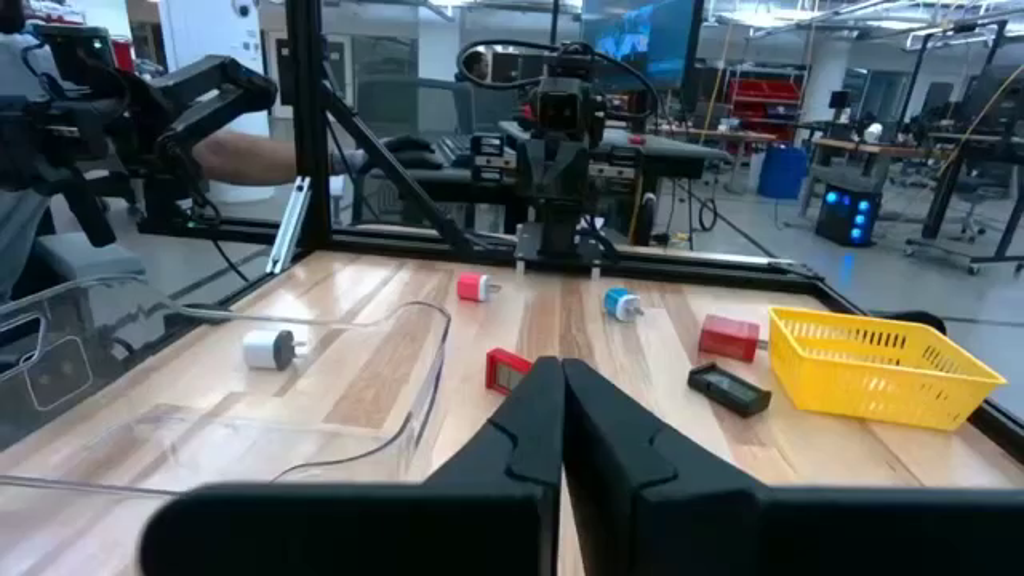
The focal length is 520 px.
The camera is 25.6 centimeters above the work surface.
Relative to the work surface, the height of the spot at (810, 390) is 2.4 centimeters.
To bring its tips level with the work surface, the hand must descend 19.8 centimeters.
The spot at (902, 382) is 4.6 centimeters above the work surface.
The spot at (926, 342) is 4.2 centimeters above the work surface.
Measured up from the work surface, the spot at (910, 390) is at 3.9 centimeters.
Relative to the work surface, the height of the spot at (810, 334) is 3.3 centimeters.
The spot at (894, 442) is 0.0 centimeters above the work surface.
